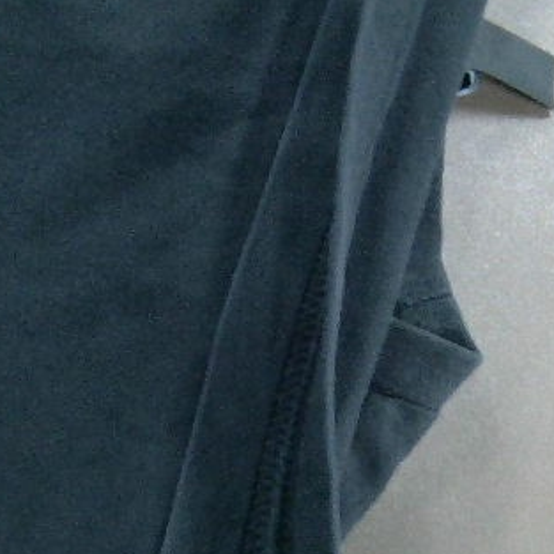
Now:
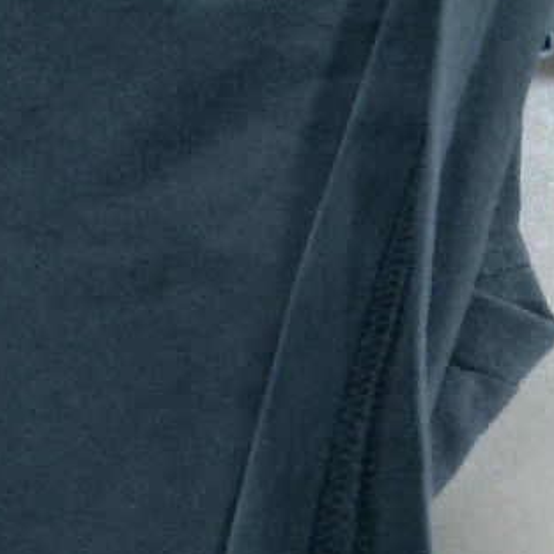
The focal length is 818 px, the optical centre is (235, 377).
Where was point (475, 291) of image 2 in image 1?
[394, 321]
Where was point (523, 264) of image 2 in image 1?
[444, 294]
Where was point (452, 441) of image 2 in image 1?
[374, 466]
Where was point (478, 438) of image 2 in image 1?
[399, 463]
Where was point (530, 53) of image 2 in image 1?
[445, 95]
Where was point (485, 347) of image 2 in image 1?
[406, 375]
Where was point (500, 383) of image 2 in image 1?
[419, 409]
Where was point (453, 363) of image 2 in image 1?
[374, 390]
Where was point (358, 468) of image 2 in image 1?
[280, 493]
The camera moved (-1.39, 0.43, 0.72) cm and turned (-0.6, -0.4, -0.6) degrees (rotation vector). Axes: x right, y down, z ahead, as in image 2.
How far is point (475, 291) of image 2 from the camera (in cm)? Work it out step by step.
Match in image 1: (394, 321)
Lens distortion: small
Without the rotation = (394, 321) rotated by (0.6, 0.4, 0.6) degrees = (401, 314)
Disparity in x = 401 − 475 = -74 px
Pixels from centre = 401 − 235 = 166 px
Depth = (focal length × move right − pixels from centre × move ahead) / disparity = (818 × (-1.39) − 166 × 0.72) / (-74) = (-1137.02 − 119.52) / (-74) = -1256.54 / (-74) = 17.0 cm
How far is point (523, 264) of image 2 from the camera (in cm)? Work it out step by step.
Match in image 1: (444, 294)
Lens distortion: small
Without the rotation = (444, 294) rotated by (0.6, 0.4, 0.6) degrees = (451, 287)
Disparity in x = 451 − 523 = -72 px
Pixels from centre = 451 − 235 = 216 px
Depth = (focal length × move right − pixels from centre × move ahead) / disparity = (818 × (-1.39) − 216 × 0.72) / (-72) = (-1137.02 − 155.52) / (-72) = -1292.54 / (-72) = 18.0 cm
